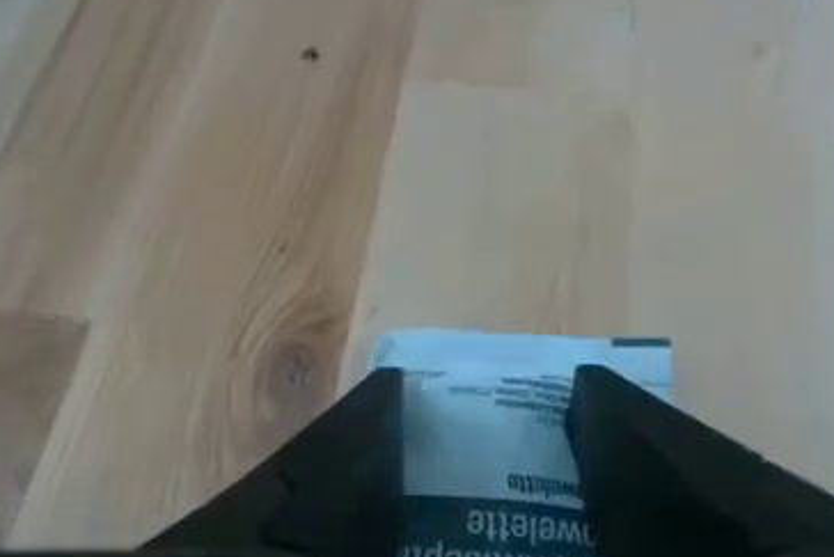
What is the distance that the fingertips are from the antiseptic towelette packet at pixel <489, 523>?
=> The antiseptic towelette packet at pixel <489, 523> lies roughly 1.8 cm from the fingertips.
